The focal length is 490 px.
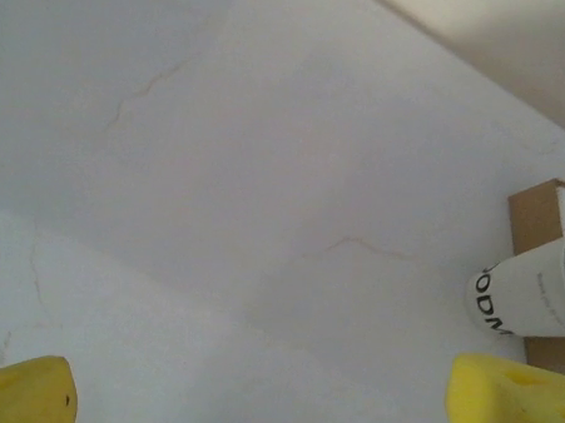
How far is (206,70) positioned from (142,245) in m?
0.169

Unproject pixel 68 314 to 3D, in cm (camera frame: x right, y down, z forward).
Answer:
(-14.1, 6.8, 31.6)

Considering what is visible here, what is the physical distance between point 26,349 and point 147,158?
0.158 m

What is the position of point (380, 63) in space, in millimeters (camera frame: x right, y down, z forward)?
(104, -159, 529)

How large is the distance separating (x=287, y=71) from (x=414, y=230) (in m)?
0.193

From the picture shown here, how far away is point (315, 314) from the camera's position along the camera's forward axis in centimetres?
40.0

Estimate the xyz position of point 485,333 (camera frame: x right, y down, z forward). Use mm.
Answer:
(189, 114, 474)

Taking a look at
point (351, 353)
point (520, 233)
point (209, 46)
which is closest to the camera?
point (351, 353)

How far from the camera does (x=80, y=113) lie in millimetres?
362

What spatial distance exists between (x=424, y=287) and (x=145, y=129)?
0.927 feet

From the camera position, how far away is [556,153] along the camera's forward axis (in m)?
0.622

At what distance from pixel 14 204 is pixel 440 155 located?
40.6 centimetres

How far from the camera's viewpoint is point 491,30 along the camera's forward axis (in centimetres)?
57.5

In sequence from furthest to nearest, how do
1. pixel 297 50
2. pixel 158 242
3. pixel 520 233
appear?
pixel 520 233
pixel 297 50
pixel 158 242

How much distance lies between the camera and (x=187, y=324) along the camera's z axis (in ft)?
1.148

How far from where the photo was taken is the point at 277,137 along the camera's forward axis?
438 millimetres

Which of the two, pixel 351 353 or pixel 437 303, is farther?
pixel 437 303

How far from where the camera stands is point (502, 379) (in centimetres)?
8.0

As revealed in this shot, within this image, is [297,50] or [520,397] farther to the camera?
[297,50]

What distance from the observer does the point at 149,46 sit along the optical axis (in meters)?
0.407

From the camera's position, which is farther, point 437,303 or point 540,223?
point 540,223

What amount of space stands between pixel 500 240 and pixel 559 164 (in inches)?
6.61

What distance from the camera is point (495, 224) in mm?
529
